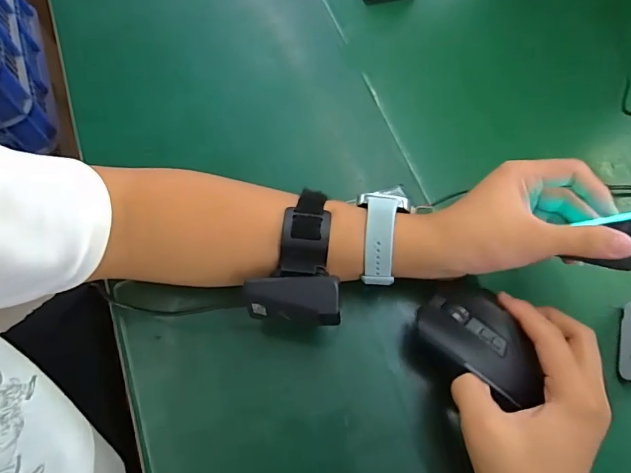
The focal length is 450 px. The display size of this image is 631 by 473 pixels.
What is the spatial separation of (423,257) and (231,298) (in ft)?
0.520

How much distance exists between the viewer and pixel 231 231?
0.325 metres

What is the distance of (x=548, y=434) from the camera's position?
269 mm

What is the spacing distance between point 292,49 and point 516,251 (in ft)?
1.083

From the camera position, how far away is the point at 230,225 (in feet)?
1.066

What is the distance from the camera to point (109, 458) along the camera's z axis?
40.2cm

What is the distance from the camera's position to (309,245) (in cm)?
32.8

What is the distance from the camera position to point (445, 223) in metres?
0.327

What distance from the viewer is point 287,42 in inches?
19.52

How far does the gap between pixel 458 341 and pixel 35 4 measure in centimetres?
112.9

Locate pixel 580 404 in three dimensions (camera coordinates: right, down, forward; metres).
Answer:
(0.160, 0.102, 0.270)

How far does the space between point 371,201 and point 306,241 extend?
2.30 inches

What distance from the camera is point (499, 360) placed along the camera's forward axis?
0.307 meters

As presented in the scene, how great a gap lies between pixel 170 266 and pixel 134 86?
0.260 metres

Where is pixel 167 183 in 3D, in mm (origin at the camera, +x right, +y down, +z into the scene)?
(-111, -40, 340)

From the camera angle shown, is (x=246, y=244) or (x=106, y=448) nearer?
(x=246, y=244)

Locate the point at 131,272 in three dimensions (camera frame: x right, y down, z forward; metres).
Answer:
(-0.144, 0.028, 0.353)

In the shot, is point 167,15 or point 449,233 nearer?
point 449,233

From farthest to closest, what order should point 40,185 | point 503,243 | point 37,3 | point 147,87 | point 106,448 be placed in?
point 37,3
point 147,87
point 106,448
point 503,243
point 40,185

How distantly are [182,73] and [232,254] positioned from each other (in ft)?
0.864

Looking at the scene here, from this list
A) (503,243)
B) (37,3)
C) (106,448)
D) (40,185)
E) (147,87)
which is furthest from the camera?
(37,3)

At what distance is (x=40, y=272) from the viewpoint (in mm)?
277

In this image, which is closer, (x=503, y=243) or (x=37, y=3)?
(x=503, y=243)
